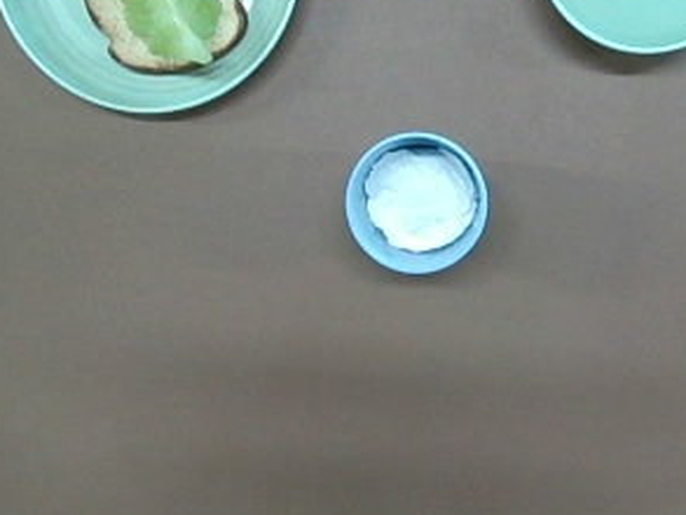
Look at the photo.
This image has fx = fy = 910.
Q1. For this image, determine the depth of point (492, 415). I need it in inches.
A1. 24 in

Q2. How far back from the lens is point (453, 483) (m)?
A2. 0.62 m

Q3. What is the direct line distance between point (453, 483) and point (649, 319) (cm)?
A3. 18 cm

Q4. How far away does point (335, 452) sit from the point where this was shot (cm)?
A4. 63 cm

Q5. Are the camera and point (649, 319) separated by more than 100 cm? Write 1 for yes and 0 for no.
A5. 0

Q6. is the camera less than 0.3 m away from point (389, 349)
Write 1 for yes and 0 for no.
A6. 0

